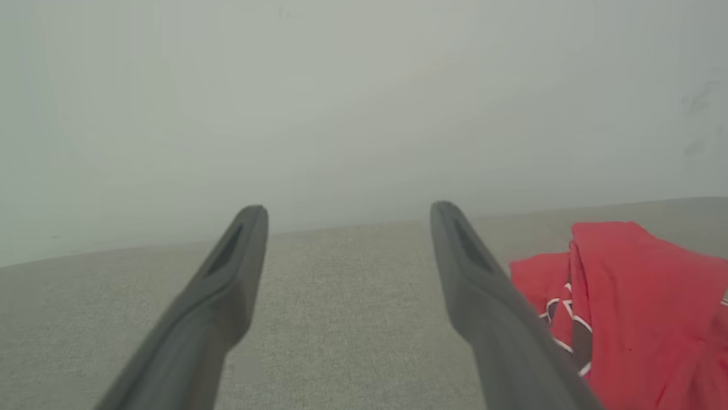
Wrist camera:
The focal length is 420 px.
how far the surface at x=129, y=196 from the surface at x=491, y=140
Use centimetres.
~57.8 cm.

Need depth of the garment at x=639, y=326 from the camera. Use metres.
~0.242 m.

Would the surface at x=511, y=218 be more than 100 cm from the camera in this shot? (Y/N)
N.

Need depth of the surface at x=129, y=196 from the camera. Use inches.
~24.5 in.

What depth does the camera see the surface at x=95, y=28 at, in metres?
~0.525 m.

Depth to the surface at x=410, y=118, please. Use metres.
~0.645 m.

